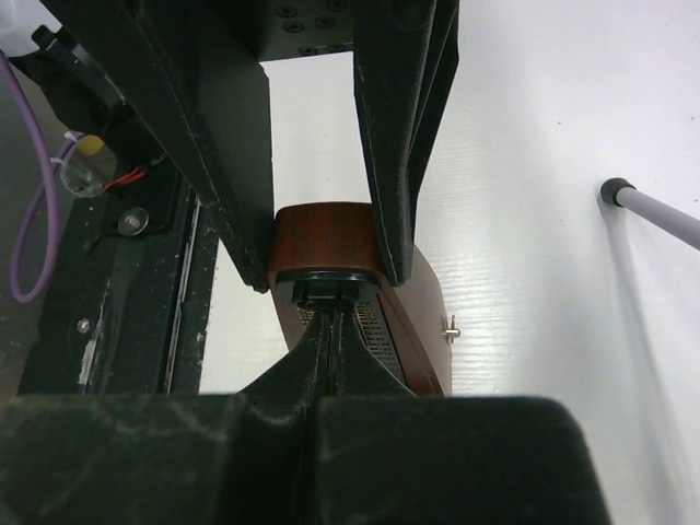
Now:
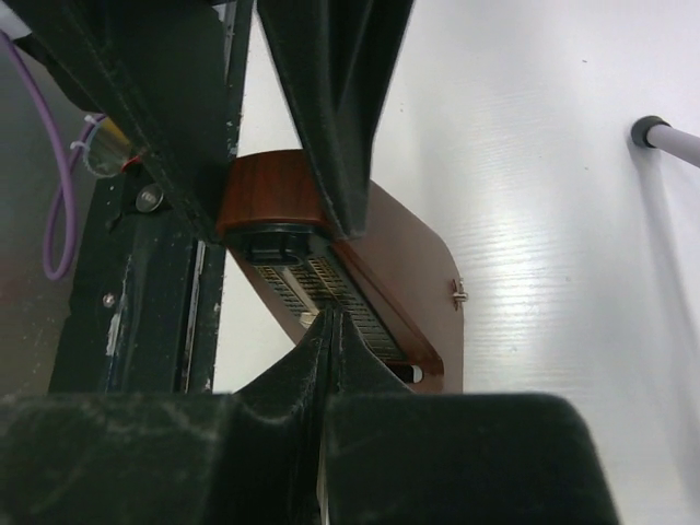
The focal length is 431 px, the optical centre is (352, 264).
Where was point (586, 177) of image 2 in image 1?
[562, 229]
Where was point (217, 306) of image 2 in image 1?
[200, 336]
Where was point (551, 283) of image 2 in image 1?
[532, 326]
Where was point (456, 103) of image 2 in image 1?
[443, 151]
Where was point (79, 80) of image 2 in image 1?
[158, 134]
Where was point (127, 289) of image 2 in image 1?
[104, 314]
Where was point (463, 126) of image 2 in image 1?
[449, 173]
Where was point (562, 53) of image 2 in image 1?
[539, 113]
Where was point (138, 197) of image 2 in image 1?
[121, 220]
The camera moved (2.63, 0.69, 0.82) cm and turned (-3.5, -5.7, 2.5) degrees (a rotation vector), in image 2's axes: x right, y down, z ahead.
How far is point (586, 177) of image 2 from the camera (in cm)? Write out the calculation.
In image 1: (562, 229)
Lens distortion: small
With the camera's turn undone = (562, 229) rotated by (3.5, 5.7, -2.5) degrees = (617, 189)
Parallax in x = 617 - 586 = 31 px
Pixels from centre = 617 - 352 = 265 px
Depth = (focal length · move right - pixels from centre · move ahead) / parallax = (431 · 2.63 - 265 · 0.82) / 31 = (1133.53 - 217.3) / 31 = 916.23 / 31 = 29.6 cm
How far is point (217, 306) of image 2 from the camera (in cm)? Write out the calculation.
In image 1: (200, 336)
Lens distortion: small
With the camera's turn undone = (200, 336) rotated by (3.5, 5.7, -2.5) degrees = (250, 313)
Parallax in x = 250 - 217 = 33 px
Pixels from centre = 250 - 352 = -102 px
Depth = (focal length · move right - pixels from centre · move ahead) / parallax = (431 · 2.63 - (-102) · 0.82) / 33 = (1133.53 - (-83.64)) / 33 = 1217.17 / 33 = 36.9 cm
